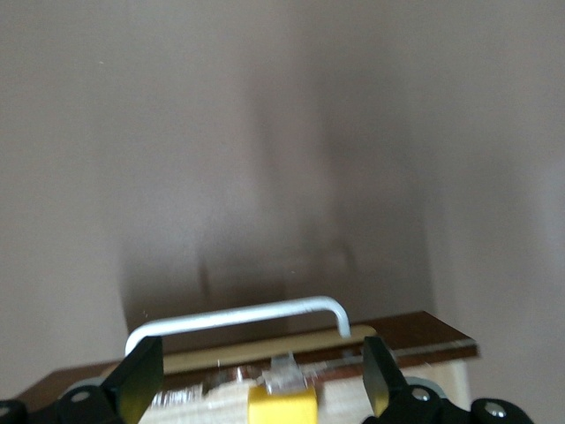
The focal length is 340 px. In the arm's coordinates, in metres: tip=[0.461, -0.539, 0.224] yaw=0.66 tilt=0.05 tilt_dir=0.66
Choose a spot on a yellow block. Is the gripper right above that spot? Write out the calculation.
Yellow block: pixel (282, 405)
Going straight down, the gripper lands at: (266, 253)
Gap right in the picture ~ 0.012 m
Gap up in the picture ~ -0.099 m
Picture right, in the arm's axes = (cos(yaw), sin(yaw)) = (cos(0.66), sin(0.66)) = (0.790, 0.613)
Picture up, in the arm's axes = (-sin(yaw), cos(yaw)) = (-0.613, 0.790)
Move = gap right * picture right + gap up * picture up = 0.012 * (0.790, 0.613) + (-0.099) * (-0.613, 0.790) = (0.070, -0.071) m
Goal = tip + move = (0.461, -0.539) + (0.070, -0.071) = (0.531, -0.610) m
Distance to move = sqrt(0.070**2 + (-0.071)**2) = 0.100 m
Lined up (within 0.02 m)? 0.100 >= 0.02, so no
